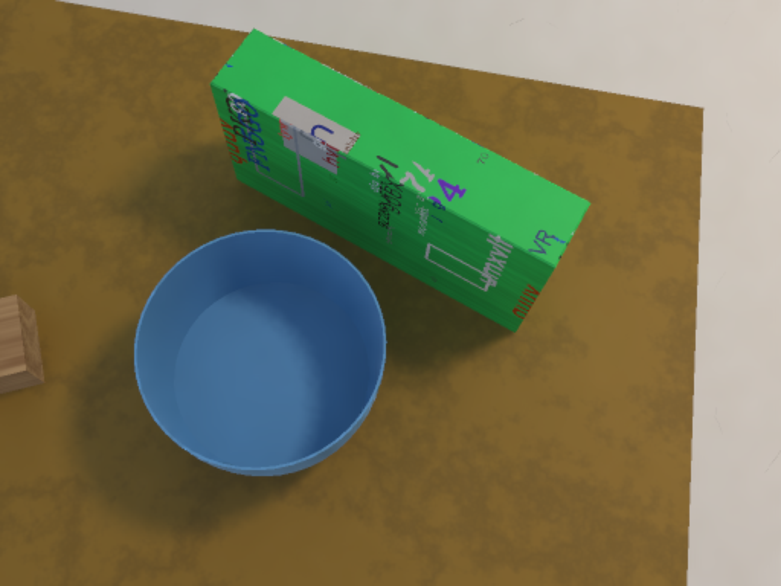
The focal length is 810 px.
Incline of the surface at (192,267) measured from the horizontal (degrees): 88
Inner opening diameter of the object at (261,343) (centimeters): 10.6
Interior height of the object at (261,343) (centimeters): 4.9
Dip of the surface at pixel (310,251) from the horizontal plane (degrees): 88
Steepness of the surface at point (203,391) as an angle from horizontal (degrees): 0
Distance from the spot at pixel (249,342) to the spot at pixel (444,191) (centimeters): 12.8
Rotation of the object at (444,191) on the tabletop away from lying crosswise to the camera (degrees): 30
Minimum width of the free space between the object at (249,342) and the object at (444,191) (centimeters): 2.8
